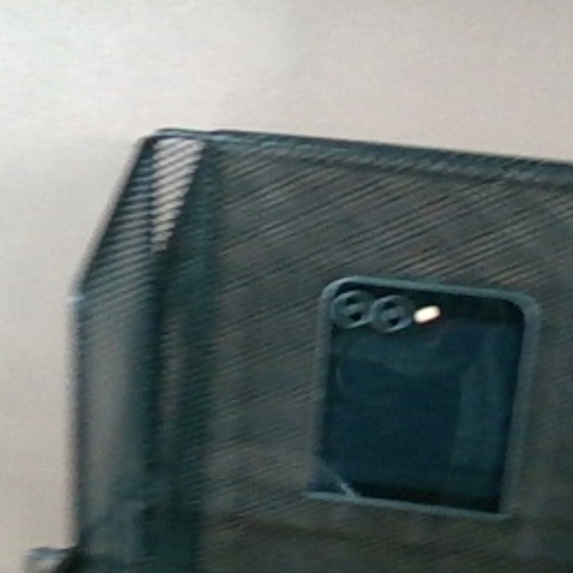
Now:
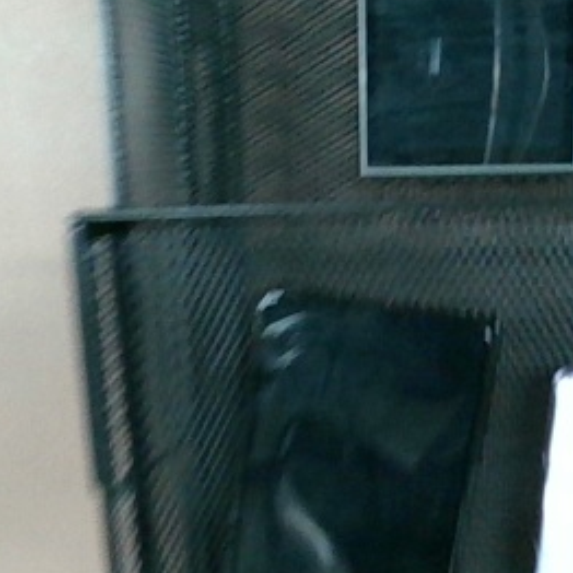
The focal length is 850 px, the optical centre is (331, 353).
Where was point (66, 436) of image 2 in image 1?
out of view
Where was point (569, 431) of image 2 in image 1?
out of view
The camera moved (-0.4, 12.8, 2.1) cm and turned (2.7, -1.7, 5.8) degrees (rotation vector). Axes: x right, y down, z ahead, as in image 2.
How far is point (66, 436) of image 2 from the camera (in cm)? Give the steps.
In image 1: out of view, so can't triangulate
Depth ~ 41.7 cm
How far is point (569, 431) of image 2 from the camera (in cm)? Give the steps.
In image 1: out of view, so can't triangulate
Depth ~ 24.0 cm
